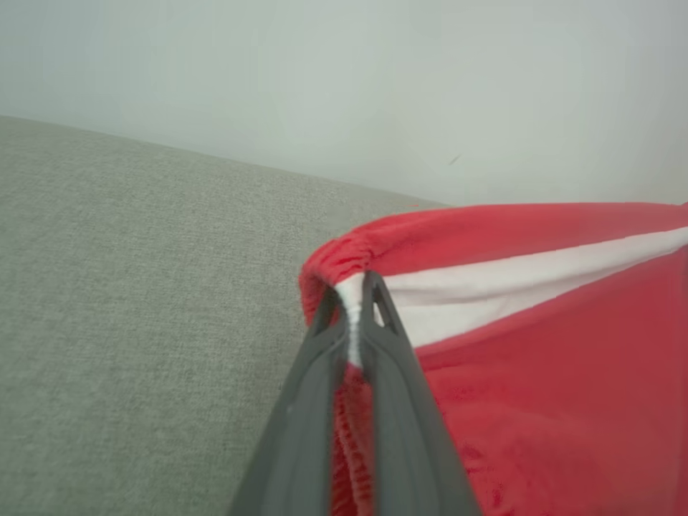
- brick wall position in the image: No brick wall in view
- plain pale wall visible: 1
